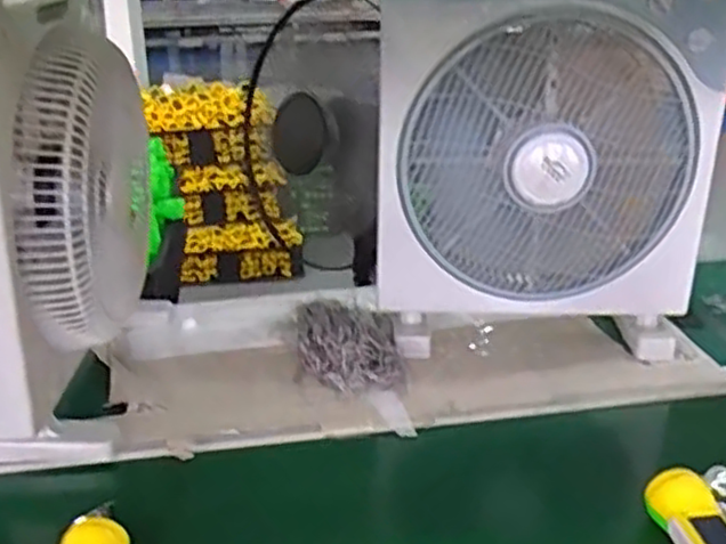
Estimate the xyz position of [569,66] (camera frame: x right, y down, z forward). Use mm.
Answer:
(219, -219, 867)

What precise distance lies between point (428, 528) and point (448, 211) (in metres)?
0.36

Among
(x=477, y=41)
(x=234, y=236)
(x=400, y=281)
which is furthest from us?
(x=234, y=236)

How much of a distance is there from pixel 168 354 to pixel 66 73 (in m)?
0.37

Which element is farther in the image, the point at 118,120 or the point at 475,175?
the point at 475,175

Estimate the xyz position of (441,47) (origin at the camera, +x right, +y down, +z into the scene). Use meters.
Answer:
(0.084, -0.242, 0.869)

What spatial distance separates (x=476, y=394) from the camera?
879 millimetres

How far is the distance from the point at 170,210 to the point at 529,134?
0.61 metres

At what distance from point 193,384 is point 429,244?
31.9 centimetres

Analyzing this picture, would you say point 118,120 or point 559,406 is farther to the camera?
point 559,406

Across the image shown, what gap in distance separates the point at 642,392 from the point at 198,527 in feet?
1.65

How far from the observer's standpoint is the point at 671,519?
65.6 centimetres

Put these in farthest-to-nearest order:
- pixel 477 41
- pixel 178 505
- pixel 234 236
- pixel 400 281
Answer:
pixel 234 236
pixel 400 281
pixel 477 41
pixel 178 505

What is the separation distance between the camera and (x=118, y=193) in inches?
32.02

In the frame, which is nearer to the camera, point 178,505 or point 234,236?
point 178,505

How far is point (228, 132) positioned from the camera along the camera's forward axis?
2.67m

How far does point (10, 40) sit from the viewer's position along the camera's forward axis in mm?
620

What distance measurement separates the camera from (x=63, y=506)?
2.370 ft

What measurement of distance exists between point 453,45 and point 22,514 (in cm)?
64.0

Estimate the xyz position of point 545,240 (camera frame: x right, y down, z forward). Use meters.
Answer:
(0.208, -0.036, 0.923)

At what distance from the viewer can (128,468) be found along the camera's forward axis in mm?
759

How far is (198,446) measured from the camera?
787 millimetres

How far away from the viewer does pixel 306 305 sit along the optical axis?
1000 millimetres
